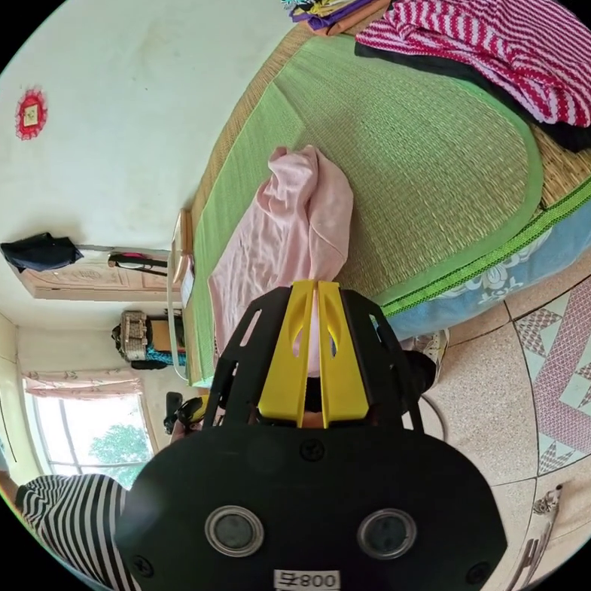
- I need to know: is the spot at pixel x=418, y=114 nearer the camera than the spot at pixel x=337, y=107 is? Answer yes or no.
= Yes.
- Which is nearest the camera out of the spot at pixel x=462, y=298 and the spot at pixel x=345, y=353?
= spot at pixel x=345, y=353
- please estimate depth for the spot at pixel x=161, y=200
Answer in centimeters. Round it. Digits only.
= 95
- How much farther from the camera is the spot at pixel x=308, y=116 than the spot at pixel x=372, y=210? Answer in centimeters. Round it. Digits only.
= 9
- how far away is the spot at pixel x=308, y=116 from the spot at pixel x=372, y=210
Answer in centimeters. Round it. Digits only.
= 25
